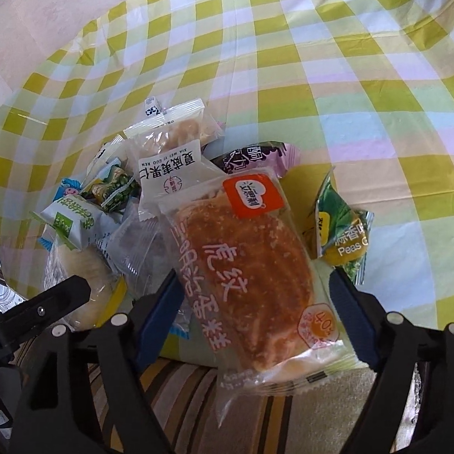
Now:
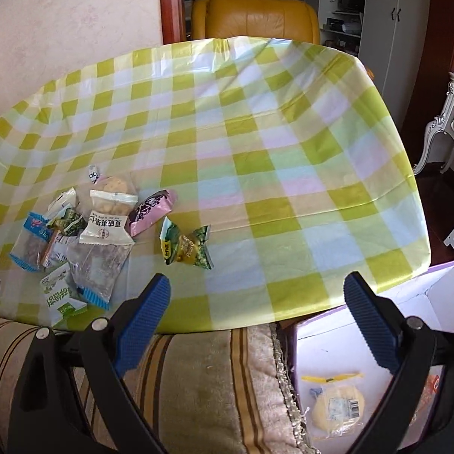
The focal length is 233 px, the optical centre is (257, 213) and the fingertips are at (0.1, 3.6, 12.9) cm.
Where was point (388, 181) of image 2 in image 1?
out of view
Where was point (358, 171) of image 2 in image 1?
out of view
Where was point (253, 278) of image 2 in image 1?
[421, 290]
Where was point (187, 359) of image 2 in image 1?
[323, 429]
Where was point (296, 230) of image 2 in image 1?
out of view
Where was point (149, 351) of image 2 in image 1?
[261, 417]
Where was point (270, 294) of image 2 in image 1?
[438, 317]
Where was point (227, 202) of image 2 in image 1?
[373, 153]
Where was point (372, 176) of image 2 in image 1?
out of view
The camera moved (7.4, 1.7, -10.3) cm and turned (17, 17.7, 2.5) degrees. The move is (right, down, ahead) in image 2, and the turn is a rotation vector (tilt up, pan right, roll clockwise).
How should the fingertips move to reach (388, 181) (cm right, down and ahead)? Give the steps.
In image 1: out of view, so can't triangulate
Estimated depth: about 28.3 cm
Right of the camera: about 18.1 cm
Down from the camera: about -4.4 cm
From the fingertips = (right, down, depth) - fingertips = (18.1, -4.4, 28.3) - (0.1, 3.6, 12.9) = (18.0, -8.0, 15.4) cm
Between the fingers? no
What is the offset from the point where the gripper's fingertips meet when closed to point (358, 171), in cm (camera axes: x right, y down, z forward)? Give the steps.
In image 1: out of view, so can't triangulate
Estimated depth: about 31.6 cm
Right of the camera: about 14.8 cm
Down from the camera: about -6.1 cm
From the fingertips = (right, down, depth) - fingertips = (14.8, -6.1, 31.6) - (0.1, 3.6, 12.9) = (14.7, -9.7, 18.7) cm
Between the fingers? no
